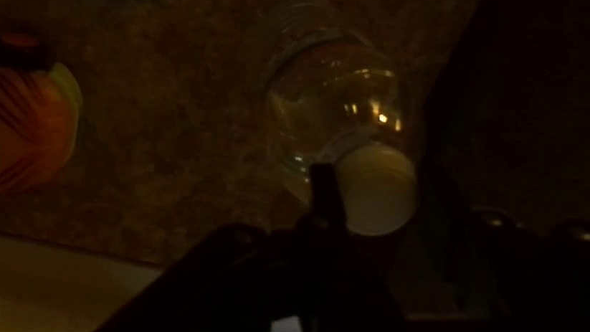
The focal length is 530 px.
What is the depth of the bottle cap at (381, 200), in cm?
16.9
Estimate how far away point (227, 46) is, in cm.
34.3
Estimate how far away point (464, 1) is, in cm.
34.2
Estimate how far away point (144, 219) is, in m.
0.402
